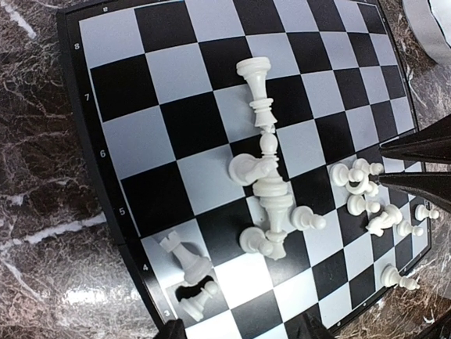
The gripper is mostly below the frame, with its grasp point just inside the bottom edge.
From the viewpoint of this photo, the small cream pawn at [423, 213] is 222 millimetres away.
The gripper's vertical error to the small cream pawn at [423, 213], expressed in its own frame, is 25 millimetres down.
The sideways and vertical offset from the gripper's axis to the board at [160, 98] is 44 millimetres left and 77 millimetres up.
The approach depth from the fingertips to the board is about 80 millimetres.
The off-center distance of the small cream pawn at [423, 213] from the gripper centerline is 182 millimetres right.
